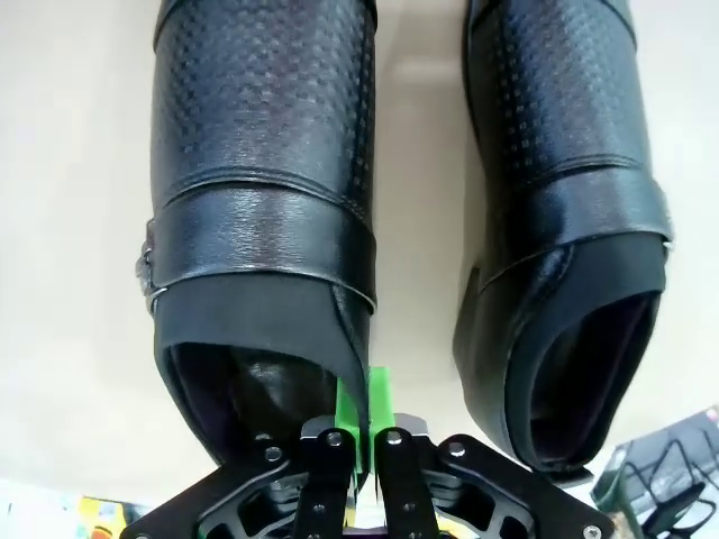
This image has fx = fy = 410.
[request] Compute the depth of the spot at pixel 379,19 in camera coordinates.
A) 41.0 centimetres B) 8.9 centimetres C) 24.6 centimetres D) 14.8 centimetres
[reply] D)
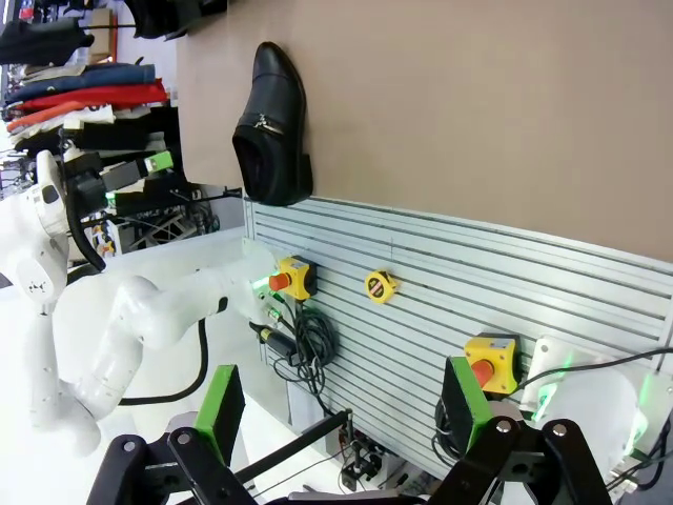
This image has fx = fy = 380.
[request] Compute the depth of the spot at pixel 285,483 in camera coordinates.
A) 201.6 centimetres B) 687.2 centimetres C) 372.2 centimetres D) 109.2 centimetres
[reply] D)
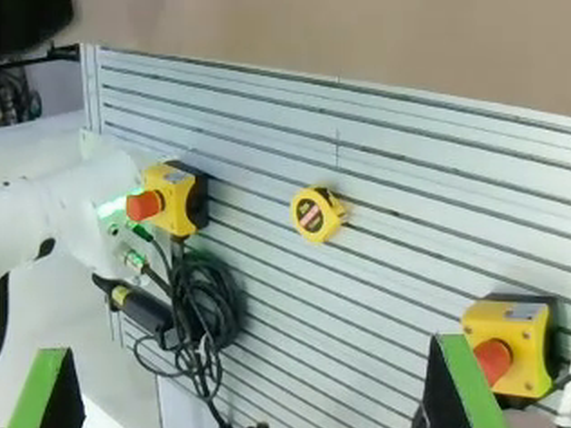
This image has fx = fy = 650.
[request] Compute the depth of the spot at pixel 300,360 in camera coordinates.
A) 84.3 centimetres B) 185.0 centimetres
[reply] A)
